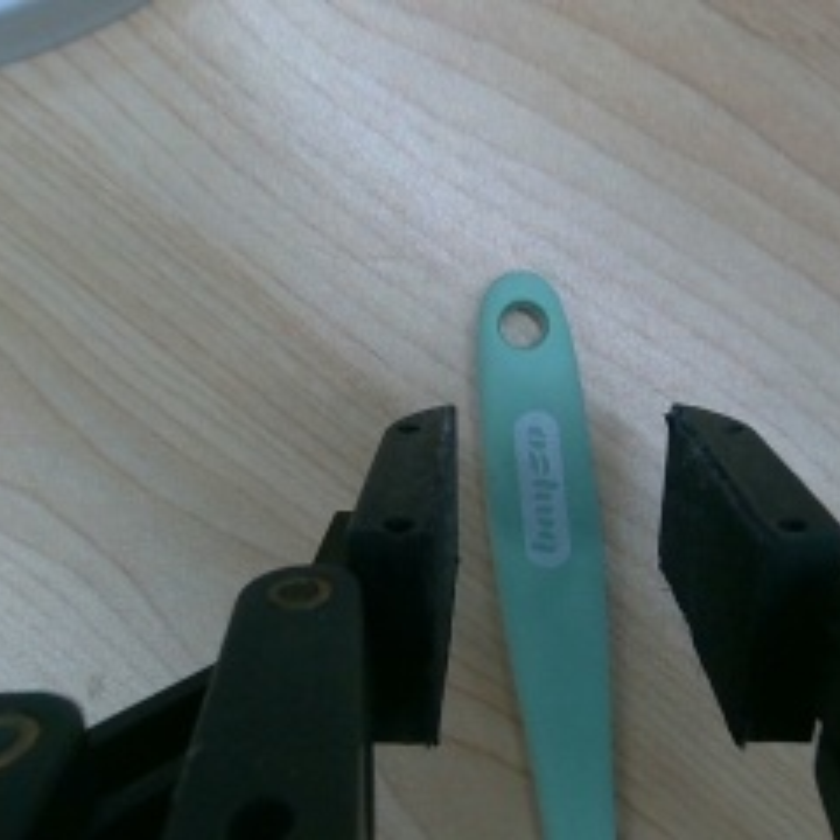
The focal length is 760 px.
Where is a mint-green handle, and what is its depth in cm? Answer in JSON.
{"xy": [533, 421], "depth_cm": 12.6}
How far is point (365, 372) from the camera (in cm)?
12.8
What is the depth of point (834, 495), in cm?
13.1
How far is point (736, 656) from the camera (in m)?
0.078
